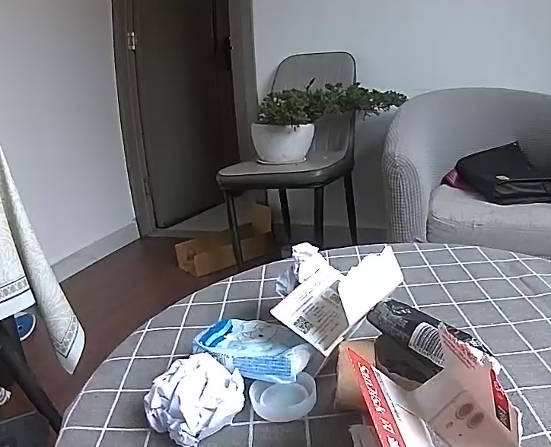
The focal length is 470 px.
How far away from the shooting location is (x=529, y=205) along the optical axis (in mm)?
1115

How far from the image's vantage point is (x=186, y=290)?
1779 mm

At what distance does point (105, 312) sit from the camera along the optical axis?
5.556 ft

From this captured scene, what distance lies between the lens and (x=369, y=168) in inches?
70.41

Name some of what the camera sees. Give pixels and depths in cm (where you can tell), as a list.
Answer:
- white carton (335, 302)
- clear plastic lid (283, 397)
- blue tissue pack (255, 352): 27.8 cm
- black wrapper (411, 333): 24.6 cm
- crumpled paper ball (194, 397): 23.7 cm
- torn red-and-white box (437, 424): 19.1 cm

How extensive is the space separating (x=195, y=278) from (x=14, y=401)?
2.901 ft

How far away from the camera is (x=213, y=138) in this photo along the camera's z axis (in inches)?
116.17

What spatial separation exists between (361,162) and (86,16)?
1.609 m

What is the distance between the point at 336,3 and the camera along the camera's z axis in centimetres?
169.2

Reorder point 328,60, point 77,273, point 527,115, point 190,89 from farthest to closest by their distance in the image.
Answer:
point 190,89, point 77,273, point 328,60, point 527,115

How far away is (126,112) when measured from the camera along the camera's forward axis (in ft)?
7.961

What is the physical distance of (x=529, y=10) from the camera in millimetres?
1344

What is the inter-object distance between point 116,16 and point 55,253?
1261 mm

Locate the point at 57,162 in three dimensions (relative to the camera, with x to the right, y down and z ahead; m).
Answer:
(-1.068, -0.338, 2.104)

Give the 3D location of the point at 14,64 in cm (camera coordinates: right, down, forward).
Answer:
(-121.7, -77.3, 182.1)

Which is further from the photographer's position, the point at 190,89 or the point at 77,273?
the point at 190,89

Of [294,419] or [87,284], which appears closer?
[294,419]

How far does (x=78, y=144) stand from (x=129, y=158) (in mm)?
357
